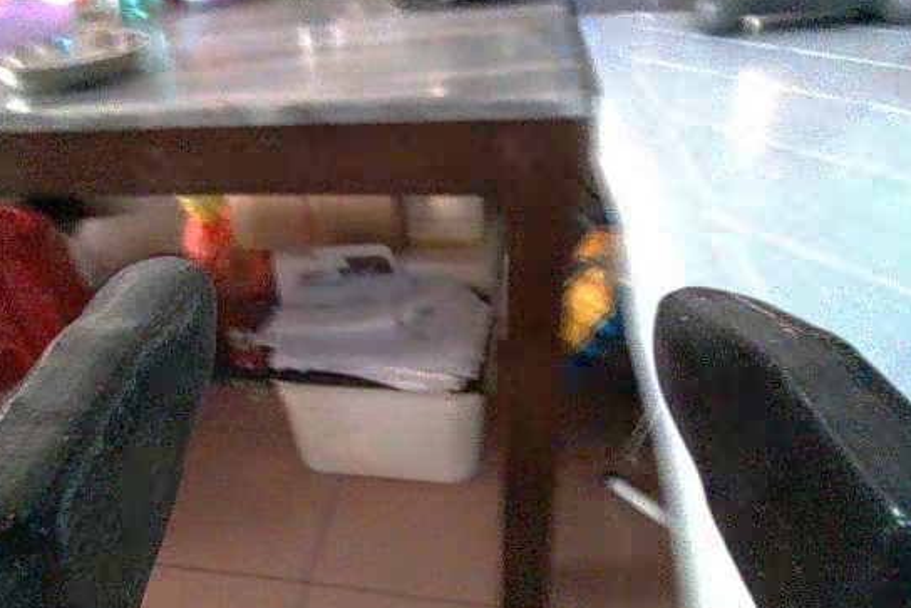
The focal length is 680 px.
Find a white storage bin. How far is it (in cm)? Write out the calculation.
Position in the image: (380, 396)
Edge pixels: (290, 427), (482, 440)
Size in pixels = √((482 − 290)² + (440 − 427)²) = 192 px
Real size ≈ 29.9 cm
Distance = focal length × real size ÷ size in pixels = 680 × 29.9 ÷ 192 = 105.9 cm
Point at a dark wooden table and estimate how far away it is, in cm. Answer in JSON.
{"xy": [257, 109], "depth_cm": 53.6}
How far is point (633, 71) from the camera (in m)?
0.54
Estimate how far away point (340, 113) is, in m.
0.53
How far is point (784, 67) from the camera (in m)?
0.52
